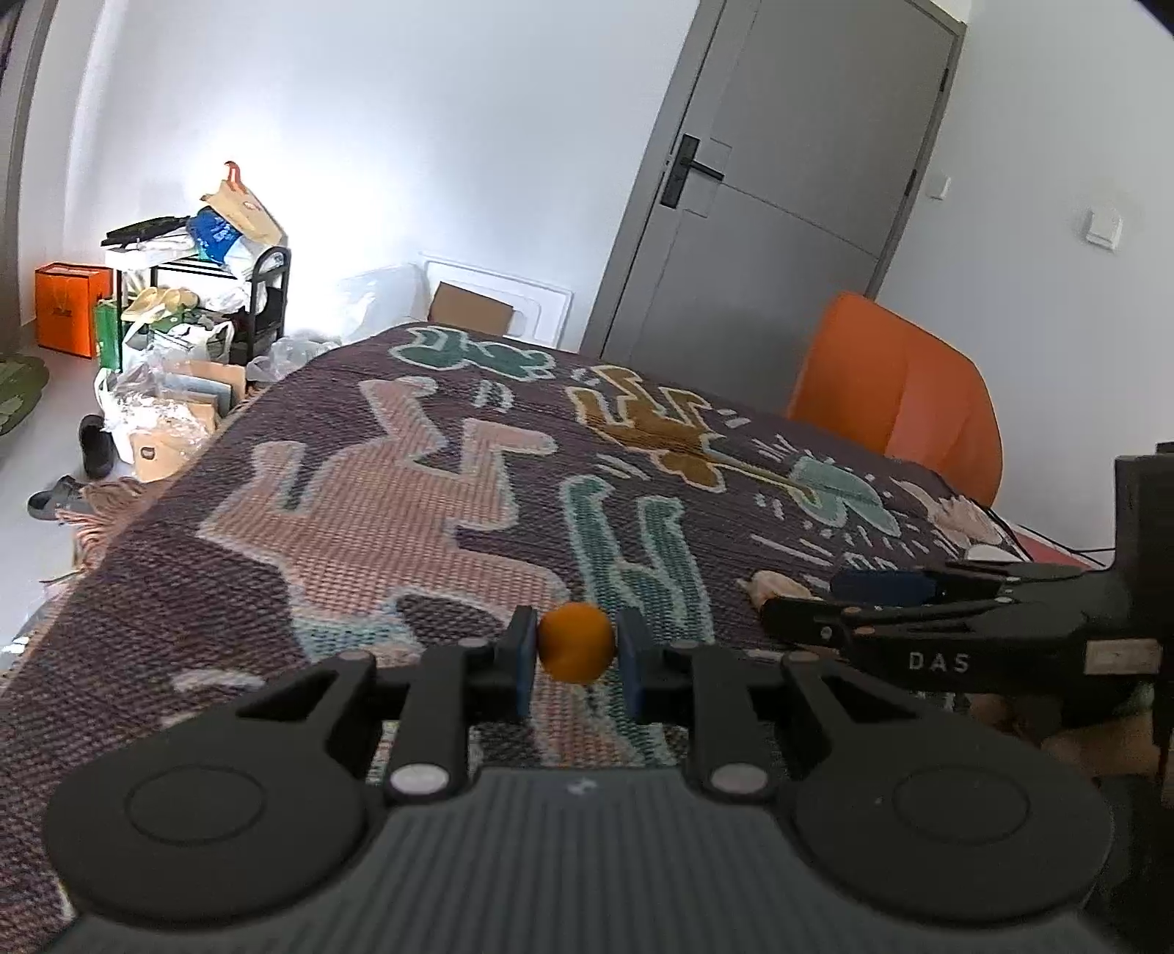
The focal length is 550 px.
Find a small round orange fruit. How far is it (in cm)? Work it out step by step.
Location: (577, 643)
Edge pixels: (576, 602), (576, 682)
Size in the image = 682 − 602 = 80 px
Actual size ≈ 2.0 cm
Depth = focal length × actual size / size in the image = 550 × 2.0 / 80 = 13.8 cm
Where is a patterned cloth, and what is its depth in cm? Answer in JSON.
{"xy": [425, 481], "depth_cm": 26.3}
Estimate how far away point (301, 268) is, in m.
1.496
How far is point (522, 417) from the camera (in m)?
0.350
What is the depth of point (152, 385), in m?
0.856
